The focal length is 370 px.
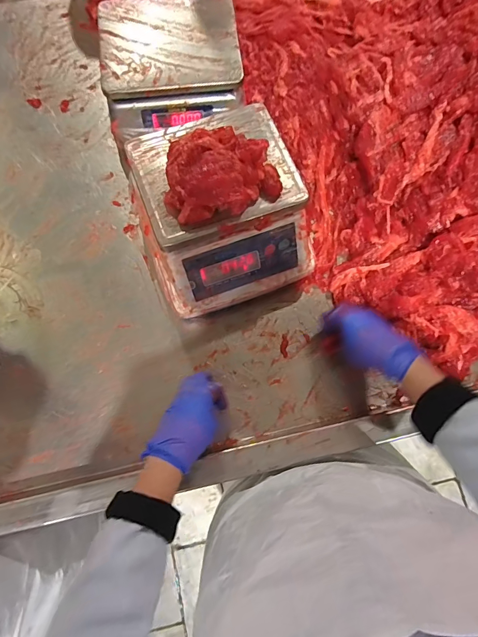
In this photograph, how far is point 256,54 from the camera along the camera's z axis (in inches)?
27.93

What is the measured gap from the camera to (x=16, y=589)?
0.486 m

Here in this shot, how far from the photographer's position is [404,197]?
1.959 ft

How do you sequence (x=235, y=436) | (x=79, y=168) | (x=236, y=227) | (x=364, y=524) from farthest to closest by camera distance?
(x=79, y=168) > (x=235, y=436) > (x=236, y=227) > (x=364, y=524)

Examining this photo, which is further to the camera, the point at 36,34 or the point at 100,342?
the point at 36,34

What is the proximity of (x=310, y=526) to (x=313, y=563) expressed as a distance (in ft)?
0.182

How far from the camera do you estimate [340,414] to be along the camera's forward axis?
0.560 metres

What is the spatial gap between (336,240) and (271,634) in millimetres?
543

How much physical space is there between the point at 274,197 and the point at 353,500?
35.9 centimetres

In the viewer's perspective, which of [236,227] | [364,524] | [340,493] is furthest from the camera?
[236,227]

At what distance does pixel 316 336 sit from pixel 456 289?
0.226m

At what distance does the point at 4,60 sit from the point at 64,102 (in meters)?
0.156

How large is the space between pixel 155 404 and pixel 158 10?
2.096 feet

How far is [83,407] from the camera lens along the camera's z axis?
0.548m

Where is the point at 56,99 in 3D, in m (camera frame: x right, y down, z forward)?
(-0.346, -0.415, 0.704)

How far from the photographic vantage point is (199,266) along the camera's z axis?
20.15 inches

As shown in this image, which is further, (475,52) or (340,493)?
(475,52)

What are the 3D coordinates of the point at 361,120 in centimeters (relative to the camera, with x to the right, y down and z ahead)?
(19.8, -32.2, 60.3)

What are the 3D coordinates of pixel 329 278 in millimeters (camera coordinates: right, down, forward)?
(146, -65, 603)

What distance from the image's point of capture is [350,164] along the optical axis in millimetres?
635

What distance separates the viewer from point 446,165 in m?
0.558

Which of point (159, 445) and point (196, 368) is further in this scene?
point (196, 368)

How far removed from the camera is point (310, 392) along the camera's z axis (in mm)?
567
